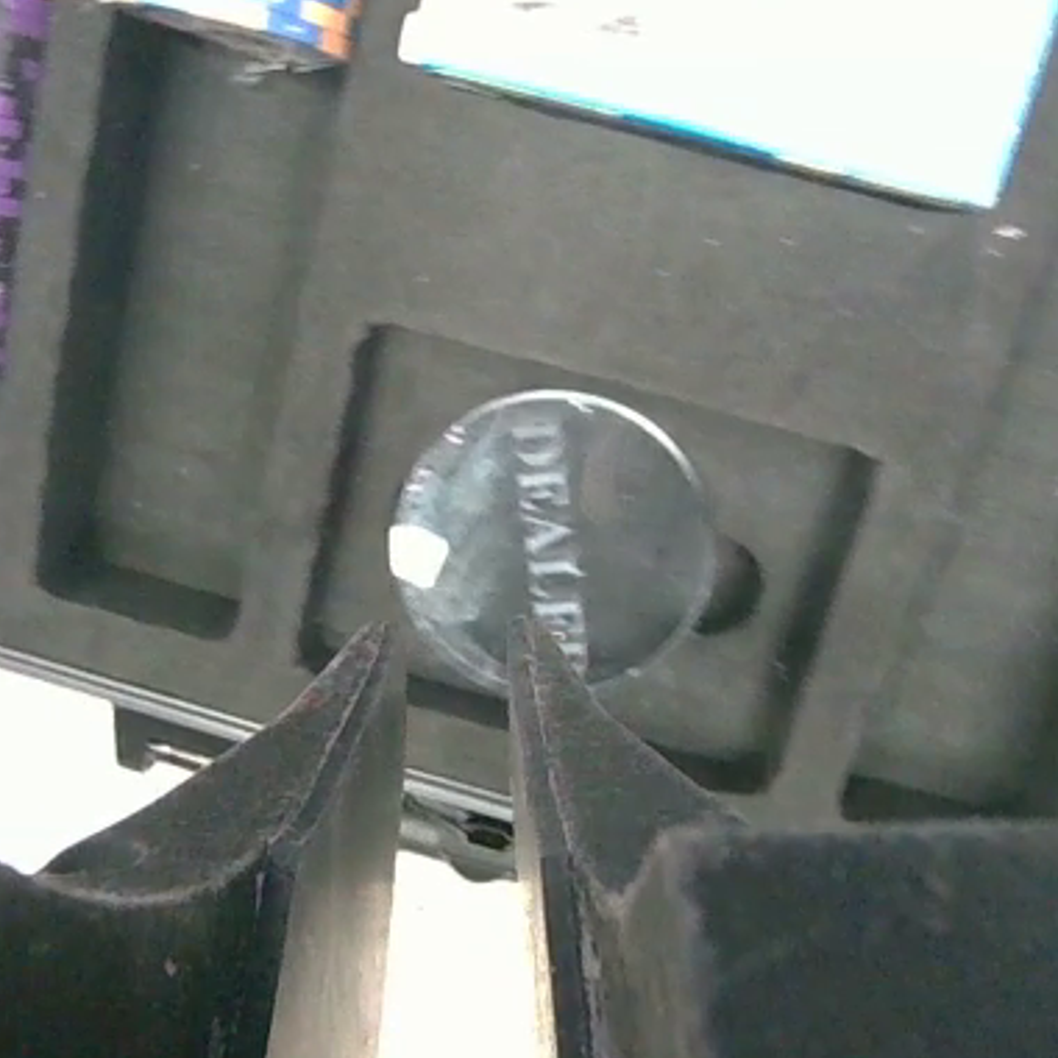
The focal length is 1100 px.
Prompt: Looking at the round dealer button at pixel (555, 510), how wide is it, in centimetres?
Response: A grasp on the round dealer button at pixel (555, 510) requires a jaw opening of about 5.9 centimetres.

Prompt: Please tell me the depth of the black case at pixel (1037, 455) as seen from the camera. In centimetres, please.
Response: In this image, the depth of the black case at pixel (1037, 455) is roughly 20.0 centimetres.

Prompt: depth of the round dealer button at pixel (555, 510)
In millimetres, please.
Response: The round dealer button at pixel (555, 510) appears at a camera distance of 198 millimetres.

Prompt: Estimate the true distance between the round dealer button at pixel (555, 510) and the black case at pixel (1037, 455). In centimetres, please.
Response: Going straight from the round dealer button at pixel (555, 510) to the black case at pixel (1037, 455) covers 8.9 centimetres.

